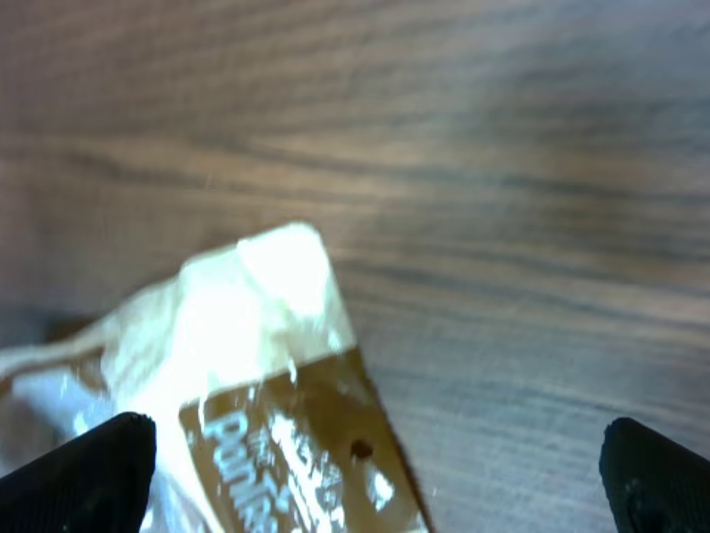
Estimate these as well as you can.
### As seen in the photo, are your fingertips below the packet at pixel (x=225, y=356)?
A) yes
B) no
A

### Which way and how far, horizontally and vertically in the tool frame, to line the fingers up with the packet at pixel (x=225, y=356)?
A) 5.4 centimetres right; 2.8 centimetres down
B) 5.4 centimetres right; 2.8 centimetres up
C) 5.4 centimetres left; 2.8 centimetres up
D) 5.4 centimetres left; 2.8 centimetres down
D

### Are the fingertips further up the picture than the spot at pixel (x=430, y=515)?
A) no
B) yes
B

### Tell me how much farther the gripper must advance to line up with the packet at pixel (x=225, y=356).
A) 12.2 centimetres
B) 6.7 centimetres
B

